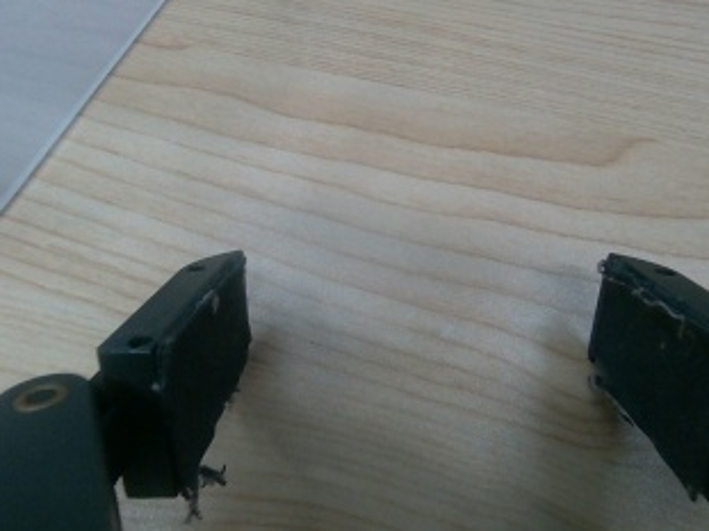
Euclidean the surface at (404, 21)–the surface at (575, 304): 0.13 meters
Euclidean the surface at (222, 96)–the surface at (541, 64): 0.12 meters
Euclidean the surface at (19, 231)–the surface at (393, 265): 0.12 meters
